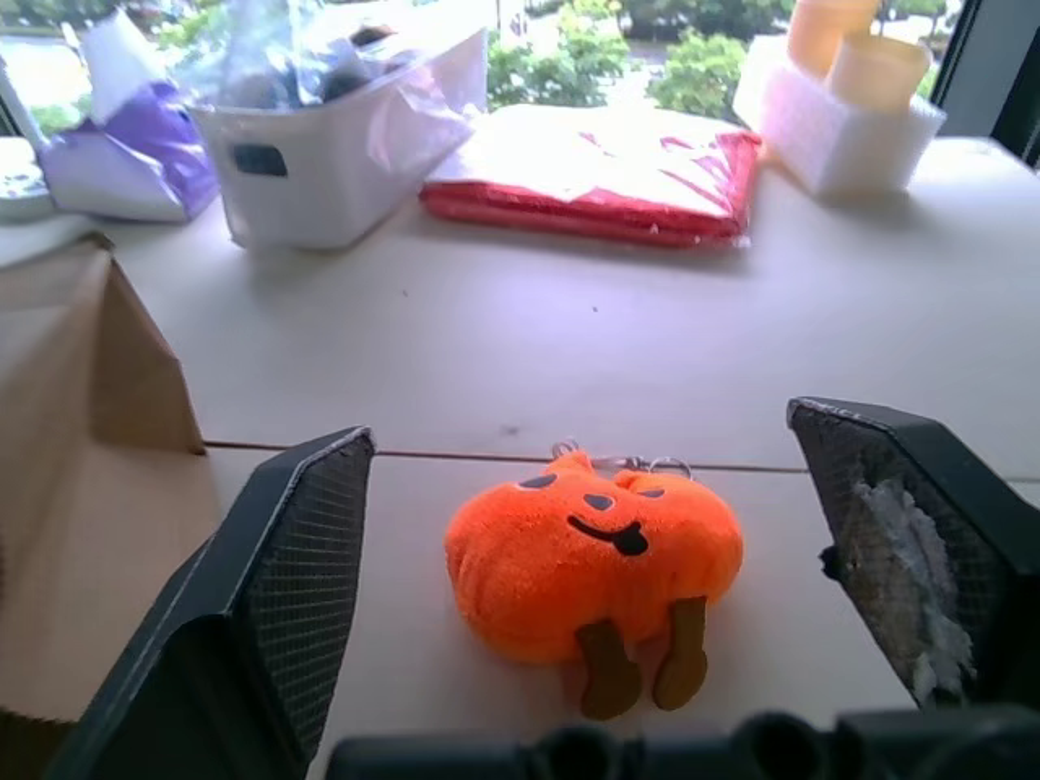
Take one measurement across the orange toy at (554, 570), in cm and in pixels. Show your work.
Real size ≈ 8.1 cm
Endpoints: (447, 536), (703, 618)
Size in pixels = √((703 - 447)² + (618 - 536)²) = 269 px
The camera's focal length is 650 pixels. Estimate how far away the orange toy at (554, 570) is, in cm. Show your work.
Distance = focal length × real size / size in pixels = 650 × 8.1 / 269 = 19.6 cm
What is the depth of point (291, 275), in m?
0.389
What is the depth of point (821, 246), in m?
0.413
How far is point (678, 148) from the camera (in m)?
0.481
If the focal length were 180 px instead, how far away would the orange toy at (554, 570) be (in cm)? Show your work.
Distance = focal length × real size / size in pixels = 180 × 8.1 / 269 = 5.4 cm
